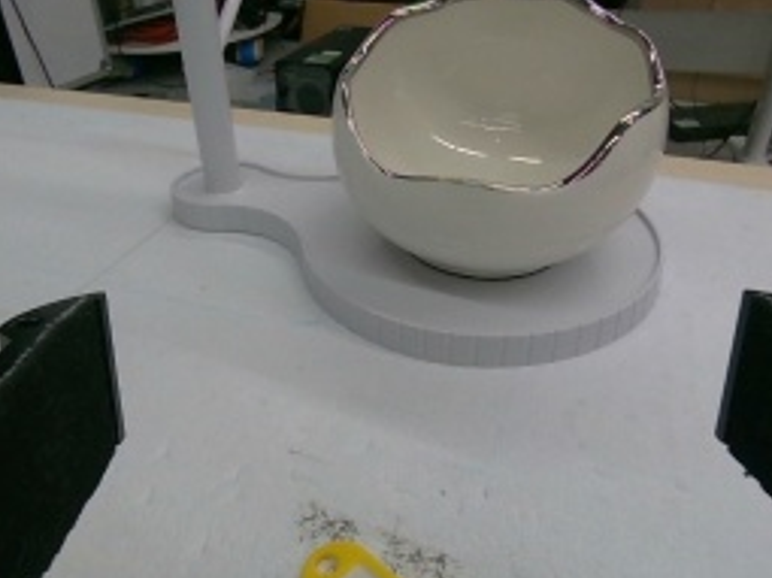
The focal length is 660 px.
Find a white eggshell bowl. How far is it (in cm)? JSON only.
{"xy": [501, 107], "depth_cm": 32.1}
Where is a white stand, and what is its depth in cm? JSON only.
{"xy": [543, 316], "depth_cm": 26.0}
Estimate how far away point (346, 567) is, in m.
0.187
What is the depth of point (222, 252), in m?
0.335
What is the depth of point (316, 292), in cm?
29.3
